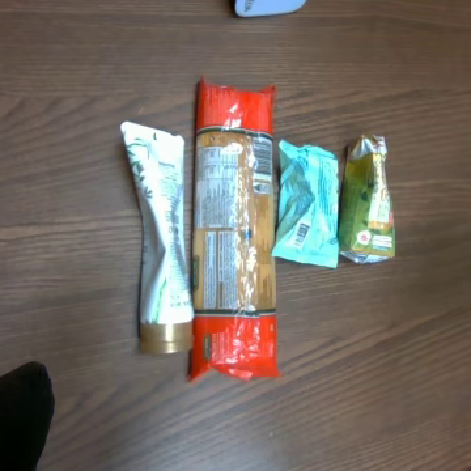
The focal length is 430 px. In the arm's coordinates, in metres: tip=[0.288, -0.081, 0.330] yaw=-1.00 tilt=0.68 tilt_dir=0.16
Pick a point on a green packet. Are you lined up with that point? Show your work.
Green packet: at (366, 221)
Spot straight below the gripper: (161, 324)
Gap right in the image ~ 0.206 m
Gap up in the image ~ 0.106 m
Image right, in the arm's axes = (cos(yaw), sin(yaw)) = (cos(-1.00), sin(-1.00)) = (0.540, -0.841)
Image up, in the arm's axes = (-sin(yaw), cos(yaw)) = (0.841, 0.540)
Move = gap right * image right + gap up * image up = 0.206 * (0.540, -0.841) + 0.106 * (0.841, 0.540) = (0.200, -0.116) m
Goal = tip + move = (0.288, -0.081) + (0.200, -0.116) = (0.488, -0.197) m
Length of the move = sqrt(0.200**2 + (-0.116)**2) = 0.231 m
Lined up (within 0.02 m)? 0.231 >= 0.02, so no
